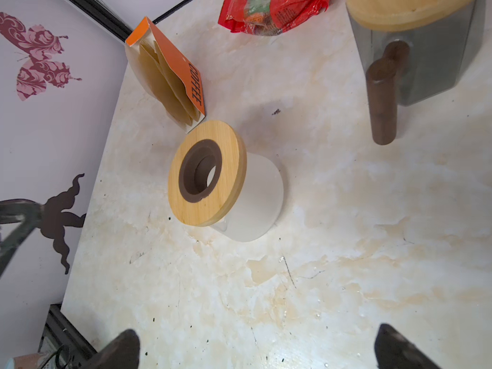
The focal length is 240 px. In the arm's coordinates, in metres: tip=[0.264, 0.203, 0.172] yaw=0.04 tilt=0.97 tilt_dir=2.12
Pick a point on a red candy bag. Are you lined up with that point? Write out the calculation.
Red candy bag: pixel (267, 18)
Spot straight below the gripper: (356, 311)
Offset right in the image ≈ -0.052 m
Offset up in the image ≈ 0.340 m
Image right, in the arm's axes = (cos(yaw), sin(yaw)) = (cos(0.04), sin(0.04)) = (0.999, 0.040)
Image up, in the arm's axes = (-sin(yaw), cos(yaw)) = (-0.040, 0.999)
Move = offset right × image right + offset up × image up = -0.052 × (0.999, 0.040) + 0.340 × (-0.040, 0.999) = (-0.066, 0.338) m
Target = tip + move = (0.264, 0.203) + (-0.066, 0.338) = (0.198, 0.541) m
Length of the move = √((-0.066)² + 0.338²) = 0.344 m
Lined up (within 0.02 m)? 0.344 ≥ 0.02, so no
